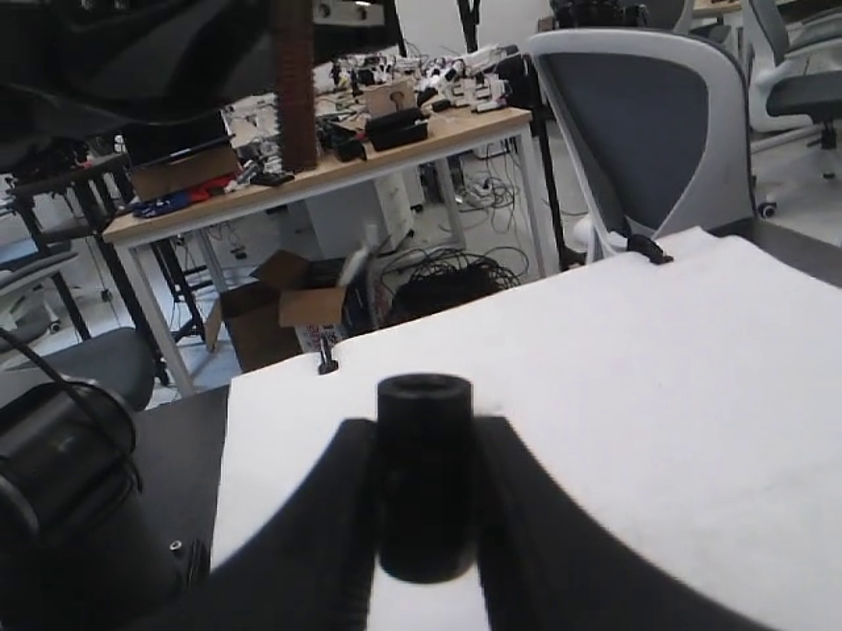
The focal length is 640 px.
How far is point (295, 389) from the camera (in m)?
0.69
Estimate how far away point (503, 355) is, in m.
0.65
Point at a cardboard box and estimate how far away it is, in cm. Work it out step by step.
Location: (155, 180)
Edge pixels: (134, 186), (237, 159)
Apparent size = √((237 − 134)² + (186 − 159)²) = 106 px
Real size ≈ 28.2 cm
Depth = focal length × real size ÷ apparent size = 640 × 28.2 ÷ 106 = 170.3 cm
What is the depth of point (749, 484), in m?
0.42
